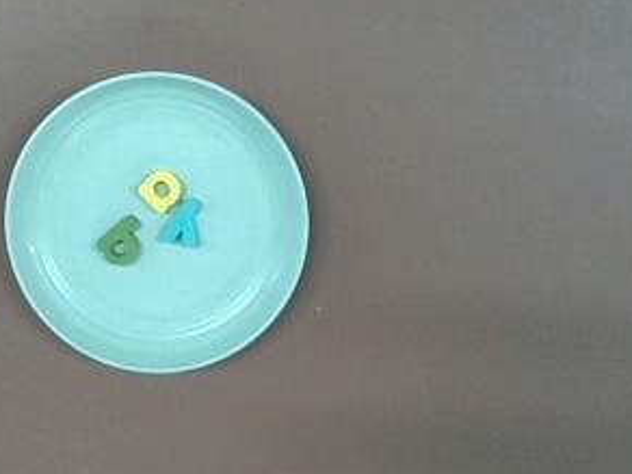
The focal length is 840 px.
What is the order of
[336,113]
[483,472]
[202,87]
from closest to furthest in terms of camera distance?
[202,87] → [336,113] → [483,472]

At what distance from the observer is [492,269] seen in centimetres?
59.4

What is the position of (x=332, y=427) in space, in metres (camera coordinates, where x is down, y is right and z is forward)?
(0.137, 0.011, 0.602)

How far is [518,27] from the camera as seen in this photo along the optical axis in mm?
568

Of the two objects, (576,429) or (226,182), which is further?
(576,429)

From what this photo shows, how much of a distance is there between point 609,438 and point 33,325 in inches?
16.39

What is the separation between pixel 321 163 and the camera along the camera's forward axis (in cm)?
56.9

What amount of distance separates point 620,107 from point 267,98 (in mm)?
228

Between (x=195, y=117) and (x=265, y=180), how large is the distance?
0.200 ft

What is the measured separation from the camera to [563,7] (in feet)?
1.868

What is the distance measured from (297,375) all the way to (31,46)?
0.288 m

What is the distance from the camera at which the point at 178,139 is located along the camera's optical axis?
0.551m

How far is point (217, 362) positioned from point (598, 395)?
0.268 meters

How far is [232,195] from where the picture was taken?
0.561 metres

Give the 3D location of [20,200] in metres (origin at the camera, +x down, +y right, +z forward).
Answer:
(-0.025, -0.193, 0.529)

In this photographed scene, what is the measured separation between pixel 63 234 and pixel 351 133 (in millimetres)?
204

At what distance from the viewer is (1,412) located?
1.888 feet

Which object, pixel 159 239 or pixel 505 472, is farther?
pixel 505 472

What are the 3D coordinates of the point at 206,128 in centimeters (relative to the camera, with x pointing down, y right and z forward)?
(-7.1, -7.2, 55.0)

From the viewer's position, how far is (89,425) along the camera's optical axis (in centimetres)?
58.4

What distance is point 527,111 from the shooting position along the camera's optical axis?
0.578 metres

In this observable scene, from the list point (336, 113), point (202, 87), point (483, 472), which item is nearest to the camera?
point (202, 87)

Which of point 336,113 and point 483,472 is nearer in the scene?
point 336,113
